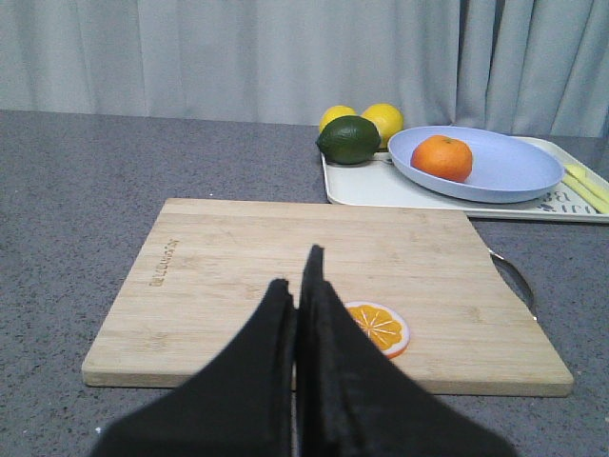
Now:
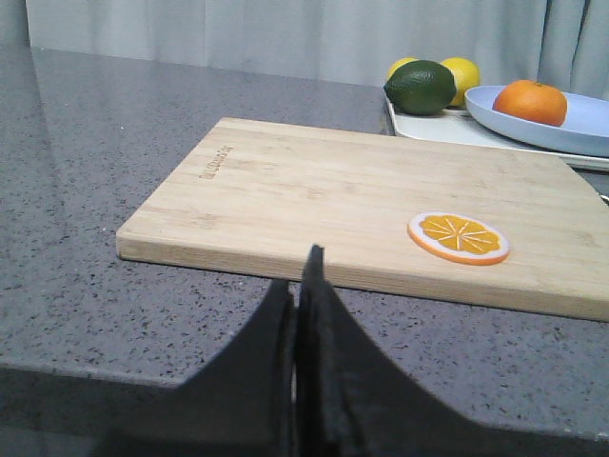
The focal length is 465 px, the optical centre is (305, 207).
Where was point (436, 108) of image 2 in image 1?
[364, 158]
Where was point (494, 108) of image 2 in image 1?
[411, 163]
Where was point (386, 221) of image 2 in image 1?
hidden
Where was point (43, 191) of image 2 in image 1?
[9, 313]
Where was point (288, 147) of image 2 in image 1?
[229, 232]
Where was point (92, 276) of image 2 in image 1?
[65, 409]
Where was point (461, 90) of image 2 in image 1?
[386, 138]
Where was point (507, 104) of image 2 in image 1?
[422, 161]
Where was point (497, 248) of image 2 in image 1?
[399, 339]
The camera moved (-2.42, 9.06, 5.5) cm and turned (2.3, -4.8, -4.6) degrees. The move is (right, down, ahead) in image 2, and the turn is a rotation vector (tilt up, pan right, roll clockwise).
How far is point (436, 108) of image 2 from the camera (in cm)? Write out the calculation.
In image 1: (364, 158)
Lens distortion: small
Corrected for the turn = (364, 158) rotated by (-2.3, 4.8, 4.6) degrees = (407, 183)
Parallax in y = 183 − 108 = 75 px
Pixels from centre = 183 − 207 = -24 px
Depth = (focal length × move down − pixels from centre × move ahead) / parallax = (465 × 9.06 − (-24) × 5.5) / 75 = (4212.9 − (-132)) / 75 = 4344.9 / 75 = 57.9 cm
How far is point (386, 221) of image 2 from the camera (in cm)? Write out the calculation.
In image 1: hidden, so can't triangulate
Depth by eye ≈ 29.8 cm
